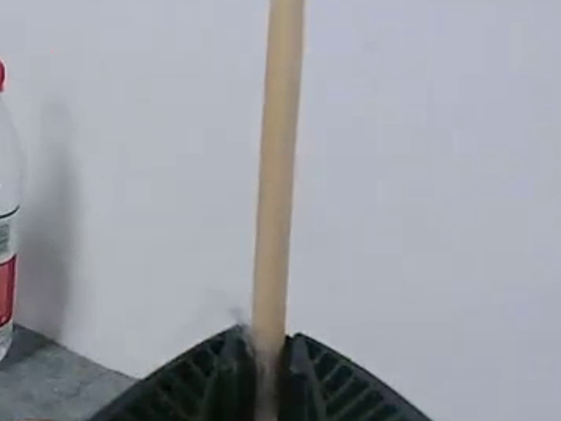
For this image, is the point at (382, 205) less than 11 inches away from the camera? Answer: no
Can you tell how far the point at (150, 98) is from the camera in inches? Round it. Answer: 20
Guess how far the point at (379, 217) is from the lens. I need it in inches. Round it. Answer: 18
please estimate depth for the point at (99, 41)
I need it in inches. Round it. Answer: 20
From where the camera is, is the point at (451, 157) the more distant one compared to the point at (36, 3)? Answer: no
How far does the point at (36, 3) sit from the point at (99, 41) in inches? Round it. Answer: 2
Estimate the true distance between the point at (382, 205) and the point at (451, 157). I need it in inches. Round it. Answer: 2
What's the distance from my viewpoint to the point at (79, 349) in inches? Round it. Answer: 22
